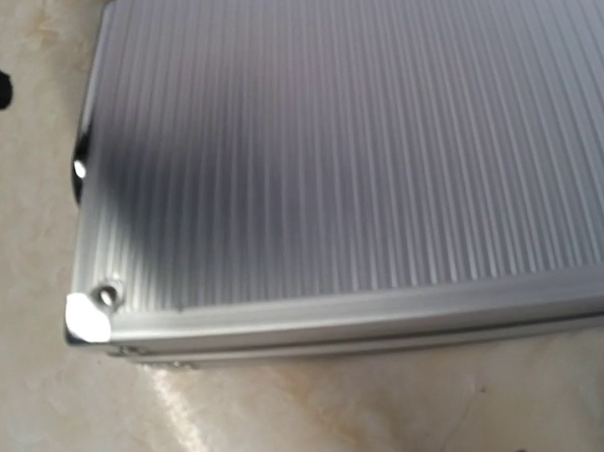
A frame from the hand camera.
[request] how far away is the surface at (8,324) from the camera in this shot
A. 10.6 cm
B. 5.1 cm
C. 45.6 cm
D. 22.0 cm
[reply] D
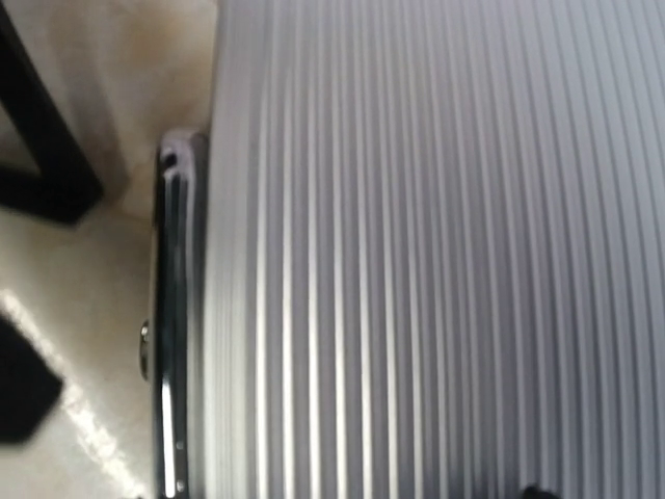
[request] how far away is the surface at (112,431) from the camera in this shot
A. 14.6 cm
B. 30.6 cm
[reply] A
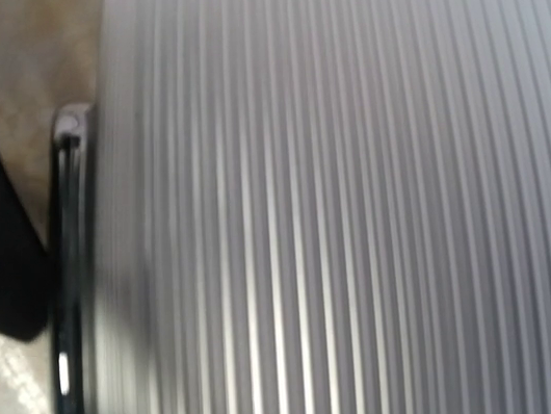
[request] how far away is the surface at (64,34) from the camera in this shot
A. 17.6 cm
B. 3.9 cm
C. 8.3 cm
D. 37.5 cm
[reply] A
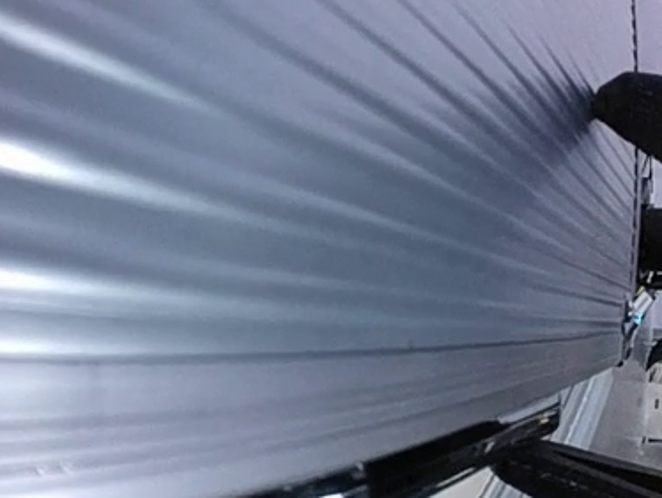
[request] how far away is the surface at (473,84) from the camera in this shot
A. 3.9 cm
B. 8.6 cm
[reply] B
